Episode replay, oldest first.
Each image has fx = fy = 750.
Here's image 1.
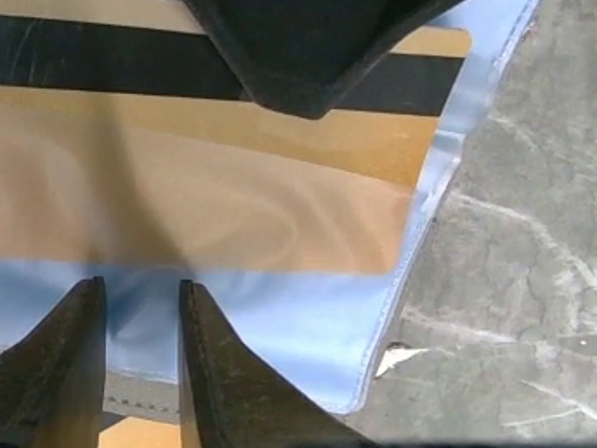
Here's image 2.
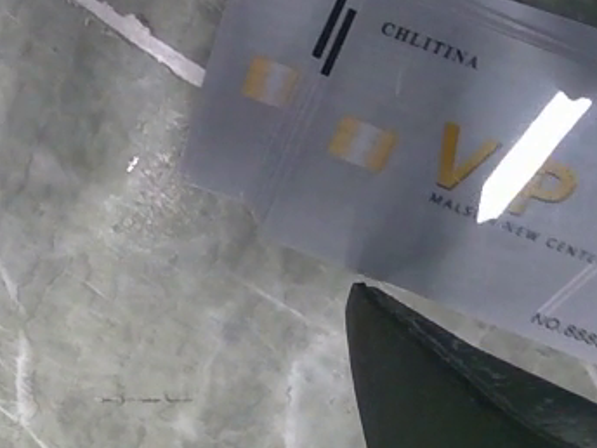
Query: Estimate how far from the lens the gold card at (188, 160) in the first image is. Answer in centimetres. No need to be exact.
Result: 14 cm
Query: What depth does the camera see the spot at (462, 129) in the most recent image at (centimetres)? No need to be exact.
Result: 15 cm
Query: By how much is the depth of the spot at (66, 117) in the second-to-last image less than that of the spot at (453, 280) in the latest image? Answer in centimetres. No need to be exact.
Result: 4 cm
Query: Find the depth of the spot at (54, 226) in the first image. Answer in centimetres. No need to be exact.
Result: 14 cm
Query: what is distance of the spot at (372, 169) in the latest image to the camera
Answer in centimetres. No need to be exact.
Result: 15 cm
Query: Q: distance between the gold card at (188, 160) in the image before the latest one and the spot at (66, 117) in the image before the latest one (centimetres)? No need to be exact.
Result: 2 cm
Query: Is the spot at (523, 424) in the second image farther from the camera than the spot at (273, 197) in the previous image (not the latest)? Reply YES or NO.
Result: NO
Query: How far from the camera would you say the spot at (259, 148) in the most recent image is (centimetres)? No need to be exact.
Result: 15 cm
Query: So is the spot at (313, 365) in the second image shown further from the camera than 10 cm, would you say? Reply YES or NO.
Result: YES
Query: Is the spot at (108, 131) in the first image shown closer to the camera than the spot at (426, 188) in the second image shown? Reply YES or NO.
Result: YES
